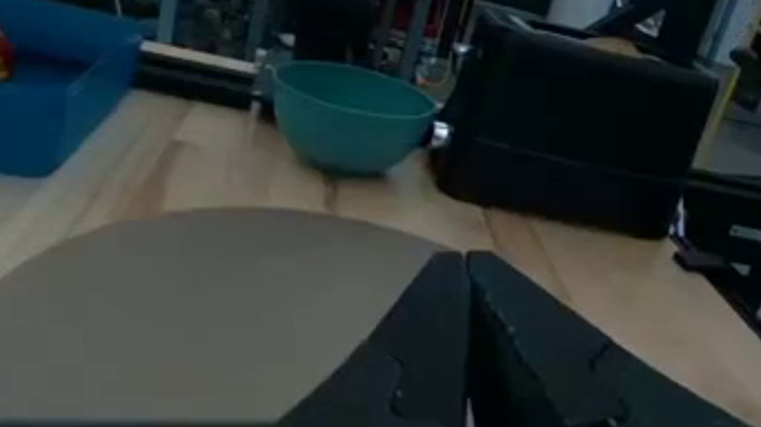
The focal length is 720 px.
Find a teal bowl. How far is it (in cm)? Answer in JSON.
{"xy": [354, 116], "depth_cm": 60.5}
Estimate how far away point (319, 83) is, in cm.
73.4
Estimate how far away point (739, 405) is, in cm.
45.3
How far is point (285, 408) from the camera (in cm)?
35.1
